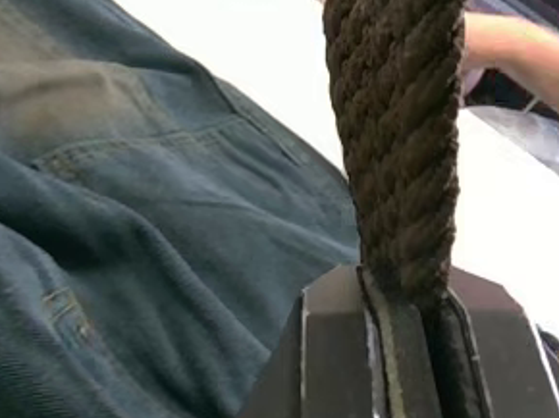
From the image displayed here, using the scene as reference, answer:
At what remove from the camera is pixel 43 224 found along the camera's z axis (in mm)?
251

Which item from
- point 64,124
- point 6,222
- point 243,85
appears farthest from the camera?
point 243,85

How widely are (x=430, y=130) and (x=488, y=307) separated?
0.73 inches

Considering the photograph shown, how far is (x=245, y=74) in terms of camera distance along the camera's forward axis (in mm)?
498

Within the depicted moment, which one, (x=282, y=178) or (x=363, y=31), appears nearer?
(x=363, y=31)

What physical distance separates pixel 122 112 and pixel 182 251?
9.6 cm

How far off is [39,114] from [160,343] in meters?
0.13

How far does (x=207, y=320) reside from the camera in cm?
26.0

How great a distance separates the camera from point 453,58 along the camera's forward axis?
0.07m

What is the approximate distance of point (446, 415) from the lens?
64 mm

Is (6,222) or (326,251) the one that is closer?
(6,222)

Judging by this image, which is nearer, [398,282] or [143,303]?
[398,282]

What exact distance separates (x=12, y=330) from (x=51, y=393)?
2.1 cm

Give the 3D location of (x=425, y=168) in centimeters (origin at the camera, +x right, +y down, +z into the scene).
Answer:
(1.4, -0.4, 7.5)

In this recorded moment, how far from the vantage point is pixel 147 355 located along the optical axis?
238 mm

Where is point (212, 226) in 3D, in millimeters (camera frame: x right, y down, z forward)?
(-27, 7, 310)

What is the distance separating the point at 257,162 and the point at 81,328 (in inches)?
7.07

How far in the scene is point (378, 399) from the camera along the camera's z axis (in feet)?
0.21

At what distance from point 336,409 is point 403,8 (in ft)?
0.13

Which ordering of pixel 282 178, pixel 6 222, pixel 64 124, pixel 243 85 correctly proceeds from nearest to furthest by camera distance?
pixel 6 222
pixel 64 124
pixel 282 178
pixel 243 85

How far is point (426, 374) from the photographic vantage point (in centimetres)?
6.7

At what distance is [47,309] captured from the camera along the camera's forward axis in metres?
0.22

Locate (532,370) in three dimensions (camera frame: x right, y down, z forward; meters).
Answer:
(0.023, 0.015, 0.066)
